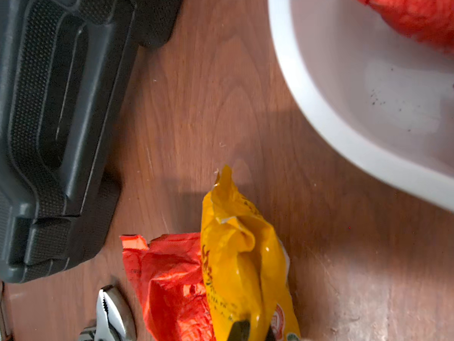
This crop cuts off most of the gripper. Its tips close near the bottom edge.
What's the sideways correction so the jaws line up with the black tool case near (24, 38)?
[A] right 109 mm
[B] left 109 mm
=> B
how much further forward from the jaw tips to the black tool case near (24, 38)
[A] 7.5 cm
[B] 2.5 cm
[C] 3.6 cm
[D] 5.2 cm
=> A
